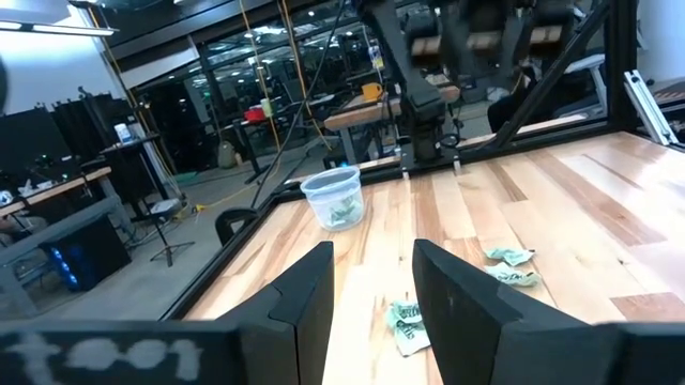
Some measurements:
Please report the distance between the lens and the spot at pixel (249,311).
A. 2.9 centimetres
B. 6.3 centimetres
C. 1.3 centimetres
B.
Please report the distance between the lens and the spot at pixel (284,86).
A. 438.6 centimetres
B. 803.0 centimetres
A.
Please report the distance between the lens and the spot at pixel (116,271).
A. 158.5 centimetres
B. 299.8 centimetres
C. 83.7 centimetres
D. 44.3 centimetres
B.
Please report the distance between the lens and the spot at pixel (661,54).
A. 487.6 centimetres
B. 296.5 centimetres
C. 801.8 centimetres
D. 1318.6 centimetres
B.
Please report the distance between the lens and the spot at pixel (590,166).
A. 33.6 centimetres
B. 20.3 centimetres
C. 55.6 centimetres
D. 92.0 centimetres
C.
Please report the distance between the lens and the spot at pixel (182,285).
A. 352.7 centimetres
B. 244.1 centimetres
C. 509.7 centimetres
B.
